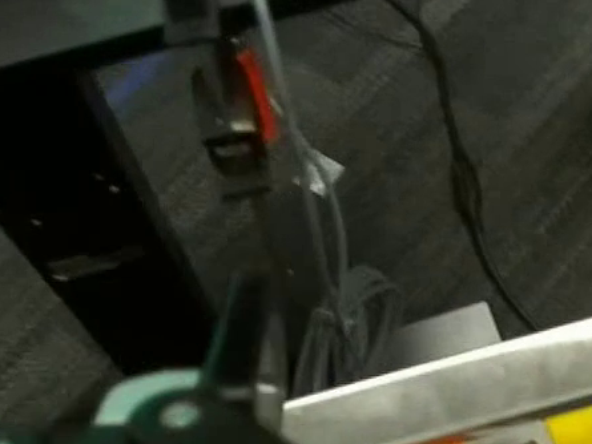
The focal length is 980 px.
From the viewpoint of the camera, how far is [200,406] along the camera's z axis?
114 millimetres

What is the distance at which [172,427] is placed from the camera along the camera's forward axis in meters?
0.111

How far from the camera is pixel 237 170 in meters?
0.455

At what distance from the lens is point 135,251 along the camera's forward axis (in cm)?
72.9

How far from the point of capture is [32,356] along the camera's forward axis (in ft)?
4.049

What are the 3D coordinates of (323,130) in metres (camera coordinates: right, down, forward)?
(0.041, -0.125, 1.363)

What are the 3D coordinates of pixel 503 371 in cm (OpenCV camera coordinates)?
(4.5, 3.3, 20.9)

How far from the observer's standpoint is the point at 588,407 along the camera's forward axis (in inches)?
8.21

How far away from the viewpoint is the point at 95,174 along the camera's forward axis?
637 mm

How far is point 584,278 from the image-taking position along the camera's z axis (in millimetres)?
1170

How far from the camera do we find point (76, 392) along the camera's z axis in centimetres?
119.1
